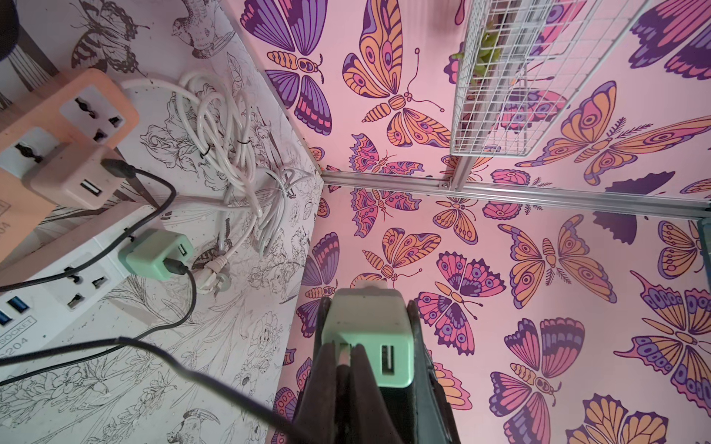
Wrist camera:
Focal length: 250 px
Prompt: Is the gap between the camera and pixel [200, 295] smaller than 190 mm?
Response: no

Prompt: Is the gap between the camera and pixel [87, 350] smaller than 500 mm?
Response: yes

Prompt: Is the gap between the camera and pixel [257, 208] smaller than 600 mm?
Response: yes

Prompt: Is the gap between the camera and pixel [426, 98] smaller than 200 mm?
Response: no

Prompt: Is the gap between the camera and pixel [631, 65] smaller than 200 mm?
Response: no

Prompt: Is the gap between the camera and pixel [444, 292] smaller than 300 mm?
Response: no

